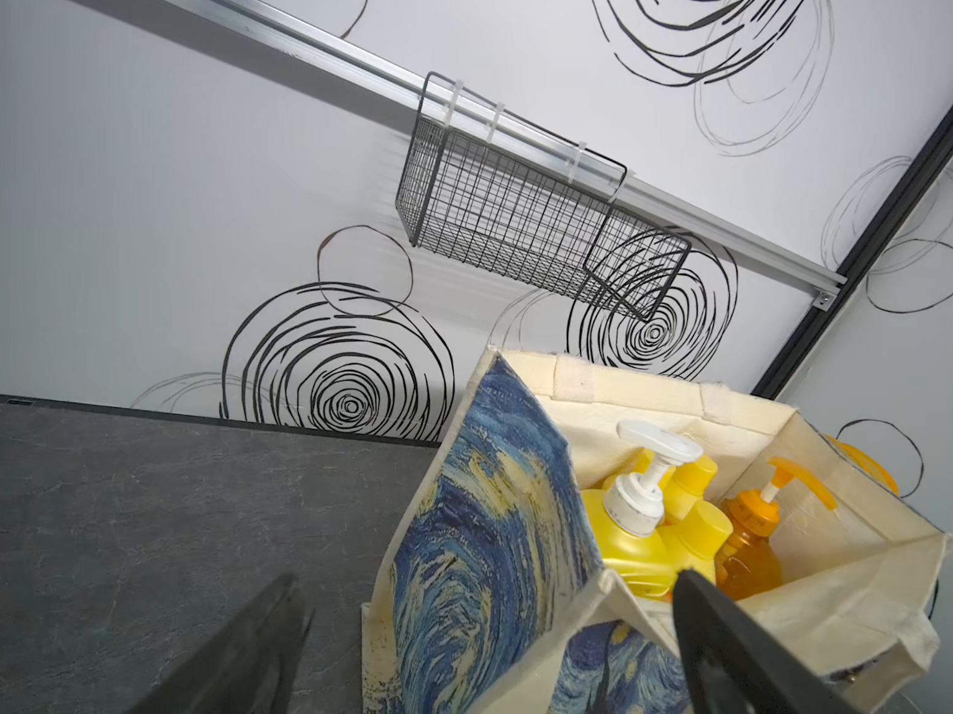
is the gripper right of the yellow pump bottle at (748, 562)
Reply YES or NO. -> NO
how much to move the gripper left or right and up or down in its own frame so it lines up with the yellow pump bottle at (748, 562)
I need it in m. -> 0.228 right / 0.232 down
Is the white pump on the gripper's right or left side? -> right
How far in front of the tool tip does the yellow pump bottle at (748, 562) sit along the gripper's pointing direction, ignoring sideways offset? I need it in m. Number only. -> 0.180
